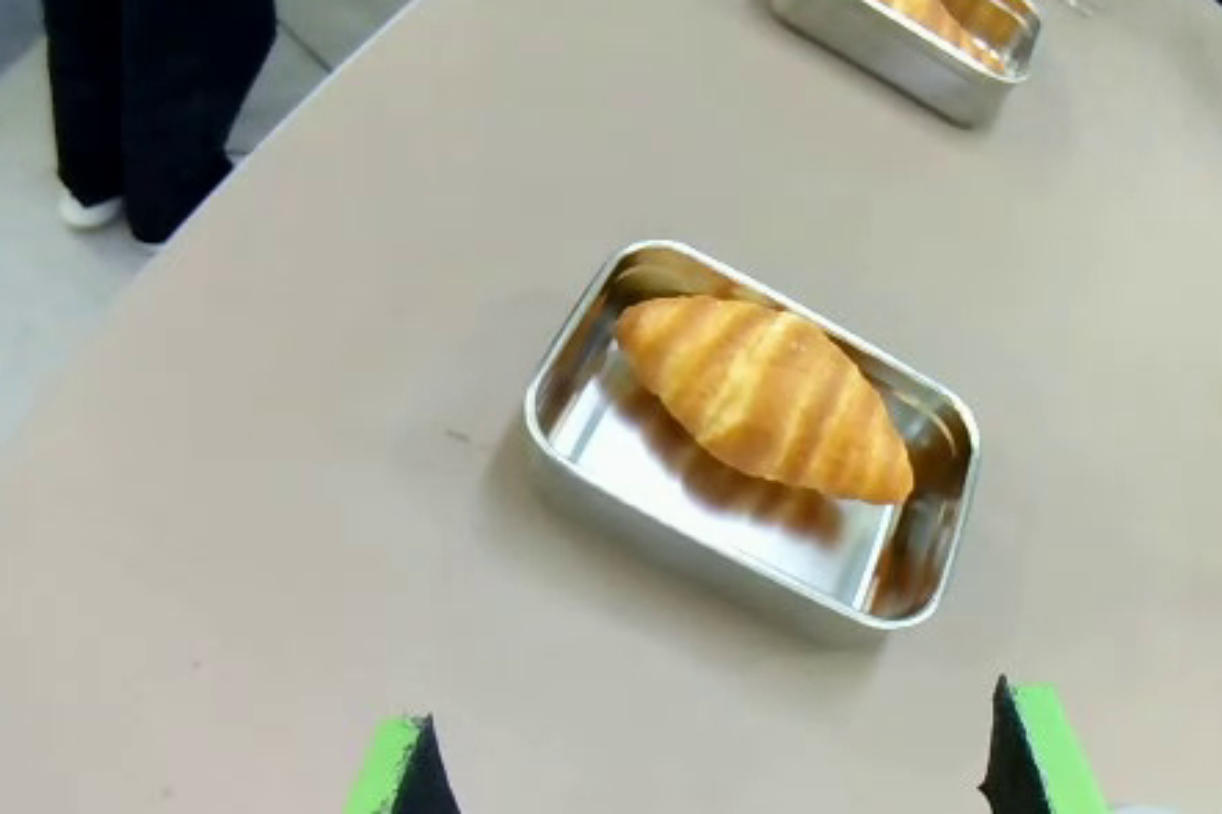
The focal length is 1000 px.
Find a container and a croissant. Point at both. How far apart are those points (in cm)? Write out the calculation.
Container: pixel (870, 542), depth ≈ 46.0 cm
Croissant: pixel (746, 373), depth ≈ 42.1 cm
Gap across the image ≈ 9.7 cm
Depth gap = 46.0 - 42.1 = 3.9 cm
Distance = √(gap across the image² + depth gap²) = √(9.7² + 3.9²) = 10.5 cm
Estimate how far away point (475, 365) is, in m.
0.441
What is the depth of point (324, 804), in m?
0.333
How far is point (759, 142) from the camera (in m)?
0.569
